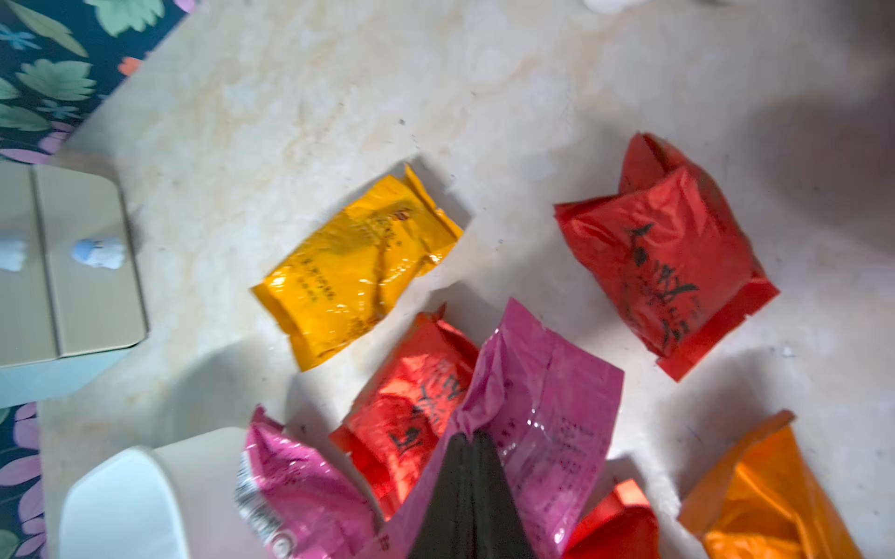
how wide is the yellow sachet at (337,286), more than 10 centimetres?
no
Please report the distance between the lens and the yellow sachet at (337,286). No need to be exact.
16 centimetres
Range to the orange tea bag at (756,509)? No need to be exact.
11 centimetres
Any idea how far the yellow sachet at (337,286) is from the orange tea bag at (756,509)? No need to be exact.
19 centimetres
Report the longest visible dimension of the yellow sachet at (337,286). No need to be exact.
10 centimetres
